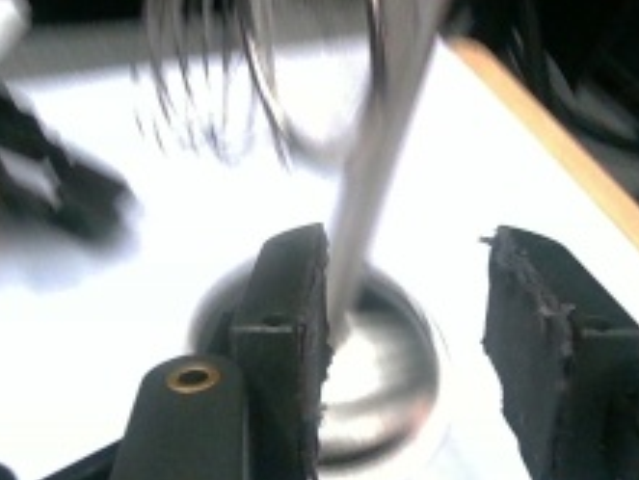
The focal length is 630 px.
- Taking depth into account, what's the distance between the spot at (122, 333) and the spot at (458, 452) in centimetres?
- around 18.8 cm
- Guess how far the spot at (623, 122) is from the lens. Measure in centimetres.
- around 159.8 cm
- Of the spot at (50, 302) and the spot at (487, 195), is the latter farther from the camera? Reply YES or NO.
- YES
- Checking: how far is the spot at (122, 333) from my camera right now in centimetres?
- around 33.9 cm
